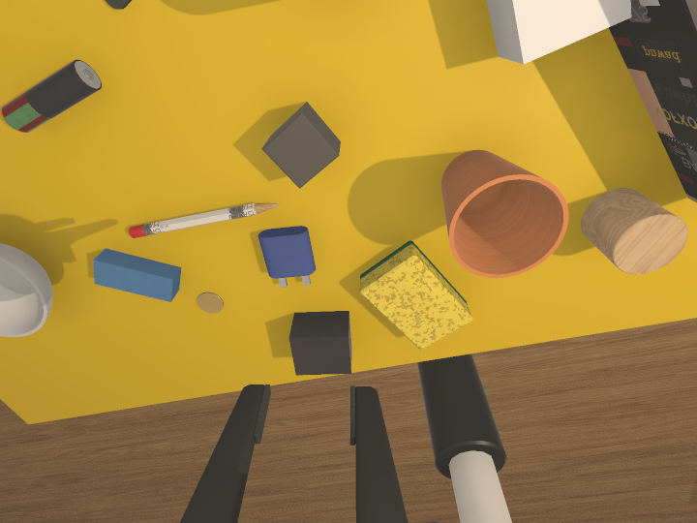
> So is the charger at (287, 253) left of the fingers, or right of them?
left
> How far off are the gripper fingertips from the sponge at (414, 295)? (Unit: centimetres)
23.9 cm
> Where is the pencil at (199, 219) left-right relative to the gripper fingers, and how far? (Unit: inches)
left: 4.5 in
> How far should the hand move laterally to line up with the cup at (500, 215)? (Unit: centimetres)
right: 12.8 cm
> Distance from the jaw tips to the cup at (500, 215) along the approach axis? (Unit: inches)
7.8 in
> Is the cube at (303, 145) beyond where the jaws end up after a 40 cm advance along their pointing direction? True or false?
false
